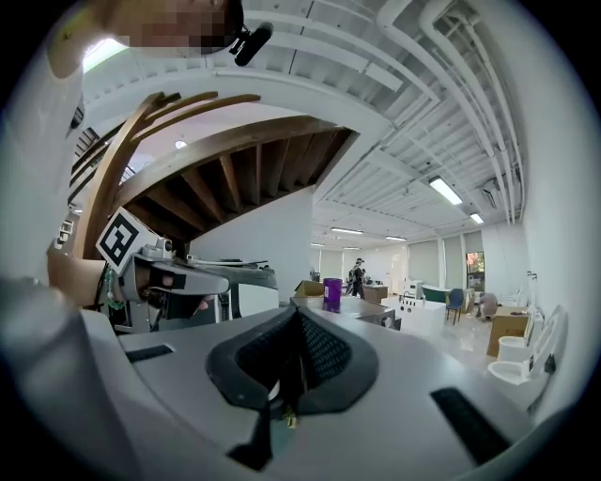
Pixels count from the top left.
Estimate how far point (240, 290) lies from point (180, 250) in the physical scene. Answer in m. 1.66
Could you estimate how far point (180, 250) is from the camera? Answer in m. 1.58
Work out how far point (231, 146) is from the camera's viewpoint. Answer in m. 0.76
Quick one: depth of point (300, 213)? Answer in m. 2.26
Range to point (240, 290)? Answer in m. 0.64
